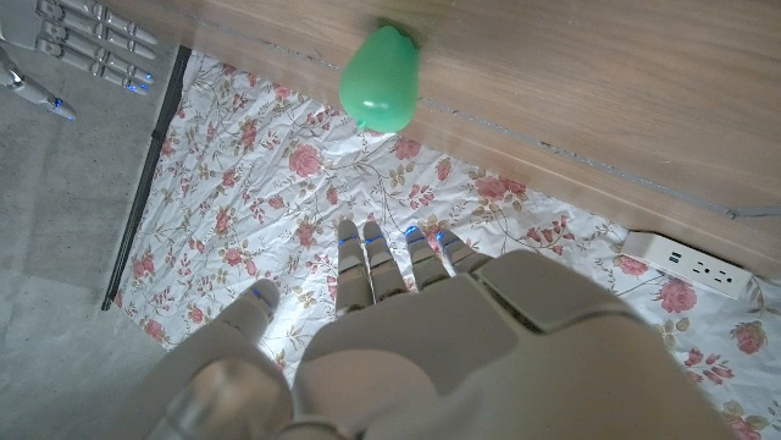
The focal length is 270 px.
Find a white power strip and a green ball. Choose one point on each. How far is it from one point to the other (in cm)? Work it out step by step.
White power strip: at (668, 256), depth ≈ 45.4 cm
Green ball: at (378, 84), depth ≈ 22.1 cm
Difference in the image plane ≈ 49.9 cm
Depth difference = 45.4 − 22.1 = 23.3 cm
Total distance = √(difference in the image plane² + depth difference²) = √(49.9² + 23.3²) = 55.1 cm
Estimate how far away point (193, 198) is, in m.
0.827
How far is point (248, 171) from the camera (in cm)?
75.8
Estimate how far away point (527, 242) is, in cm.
55.3
